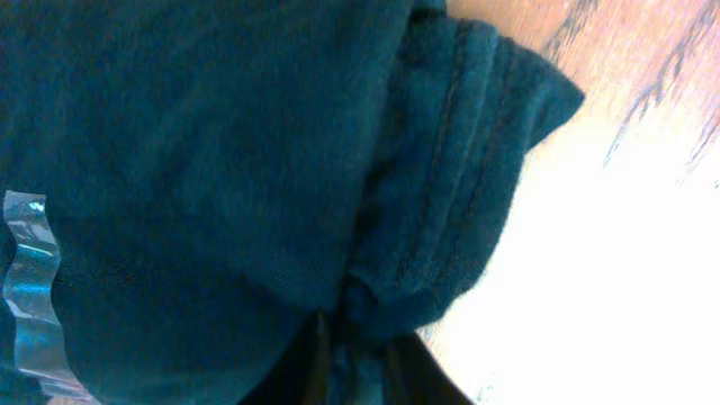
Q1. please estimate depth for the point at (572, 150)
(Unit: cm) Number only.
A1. 9.2

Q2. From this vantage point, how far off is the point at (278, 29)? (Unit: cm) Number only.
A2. 8.6

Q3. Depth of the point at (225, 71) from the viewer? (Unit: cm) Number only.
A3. 9.0

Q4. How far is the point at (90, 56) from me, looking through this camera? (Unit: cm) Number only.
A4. 9.5

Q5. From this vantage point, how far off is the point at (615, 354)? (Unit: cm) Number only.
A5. 10.2

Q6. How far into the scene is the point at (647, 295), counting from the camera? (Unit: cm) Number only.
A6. 9.6

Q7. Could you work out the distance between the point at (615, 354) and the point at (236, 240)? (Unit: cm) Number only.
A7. 11.0

